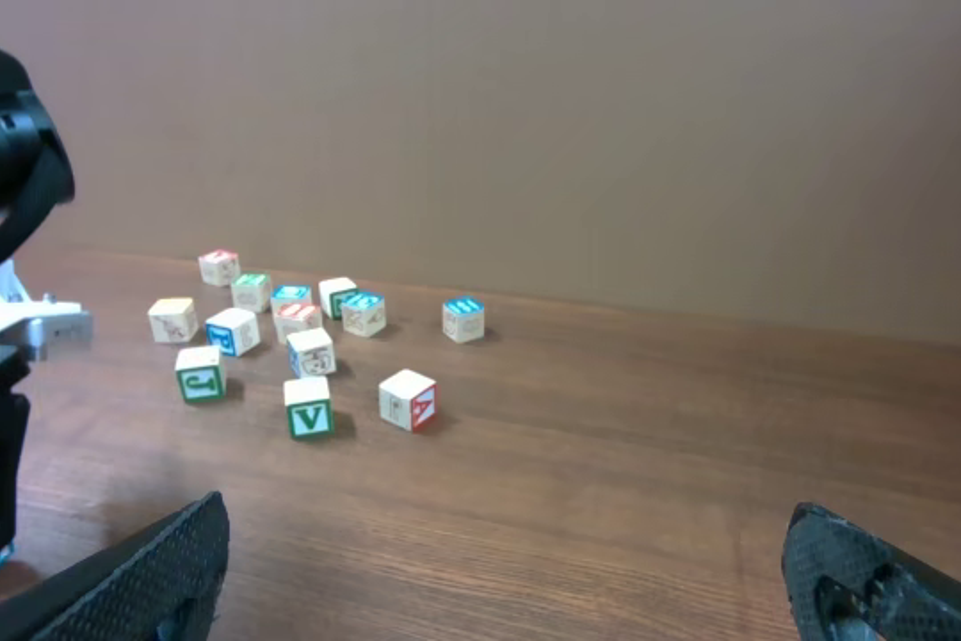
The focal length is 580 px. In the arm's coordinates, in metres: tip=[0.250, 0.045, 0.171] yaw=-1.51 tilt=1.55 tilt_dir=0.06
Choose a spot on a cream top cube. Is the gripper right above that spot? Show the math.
Cream top cube: at (305, 390)
Where the gripper would land: below the picture
Error right in the picture ≈ -0.133 m
Error up in the picture ≈ 0.267 m
Picture right, in the arm's axes = (cos(yaw), sin(yaw)) = (cos(-1.51), sin(-1.51)) = (0.061, -0.998)
Picture up, in the arm's axes = (-sin(yaw), cos(yaw)) = (0.998, 0.061)
Move = error right * picture right + error up * picture up = -0.133 * (0.061, -0.998) + 0.267 * (0.998, 0.061) = (0.258, 0.149) m
Target = tip + move = (0.250, 0.045) + (0.258, 0.149) = (0.508, 0.194) m
Distance to move = sqrt(0.258^2 + 0.149^2) = 0.298 m
Lined up (within 0.02 m)? 0.298 >= 0.02, so no
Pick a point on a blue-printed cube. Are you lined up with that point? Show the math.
Blue-printed cube: at (463, 310)
Where the gripper would land: below the picture
Error right in the picture ≈ -0.033 m
Error up in the picture ≈ 0.406 m
Picture right, in the arm's axes = (cos(yaw), sin(yaw)) = (cos(-1.51), sin(-1.51)) = (0.061, -0.998)
Picture up, in the arm's axes = (-sin(yaw), cos(yaw)) = (0.998, 0.061)
Move = error right * picture right + error up * picture up = -0.033 * (0.061, -0.998) + 0.406 * (0.998, 0.061) = (0.403, 0.058) m
Target = tip + move = (0.250, 0.045) + (0.403, 0.058) = (0.653, 0.103) m
Distance to move = sqrt(0.403^2 + 0.058^2) = 0.407 m
Lined up (within 0.02 m)? 0.407 >= 0.02, so no
